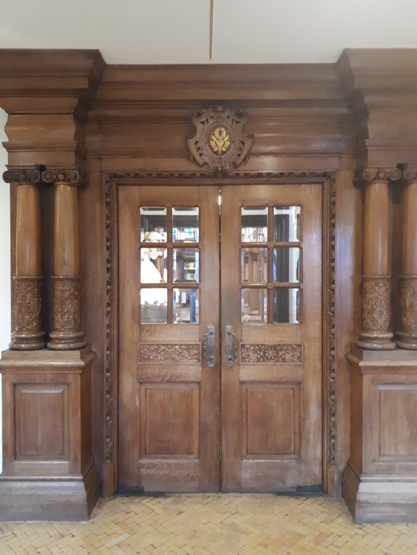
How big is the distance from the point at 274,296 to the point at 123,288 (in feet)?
3.23

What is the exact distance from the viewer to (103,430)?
2570 mm

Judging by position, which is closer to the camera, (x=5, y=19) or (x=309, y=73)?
(x=5, y=19)

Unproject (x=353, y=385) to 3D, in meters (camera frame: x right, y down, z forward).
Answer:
(0.90, 0.67, 2.51)

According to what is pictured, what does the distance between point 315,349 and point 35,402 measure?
5.75 ft

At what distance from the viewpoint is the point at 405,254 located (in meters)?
2.40

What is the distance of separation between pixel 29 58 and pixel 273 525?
297cm

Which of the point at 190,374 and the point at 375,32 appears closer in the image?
the point at 375,32

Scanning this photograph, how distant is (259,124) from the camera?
8.33 ft

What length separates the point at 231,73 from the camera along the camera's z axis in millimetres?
2375

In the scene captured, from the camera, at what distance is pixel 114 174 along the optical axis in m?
2.57

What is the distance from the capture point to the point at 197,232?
8.64 feet

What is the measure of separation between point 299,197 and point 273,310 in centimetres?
75

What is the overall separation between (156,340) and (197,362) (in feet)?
1.00

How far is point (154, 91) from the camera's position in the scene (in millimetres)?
2416

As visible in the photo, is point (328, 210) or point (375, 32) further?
point (328, 210)

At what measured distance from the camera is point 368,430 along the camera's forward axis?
2369 millimetres

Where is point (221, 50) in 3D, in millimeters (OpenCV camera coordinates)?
(73, -1253, 2227)

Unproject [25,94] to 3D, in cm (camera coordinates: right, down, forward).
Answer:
(-105, -106, 233)

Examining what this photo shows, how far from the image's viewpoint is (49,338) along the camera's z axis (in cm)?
254

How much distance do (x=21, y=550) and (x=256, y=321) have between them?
5.88ft
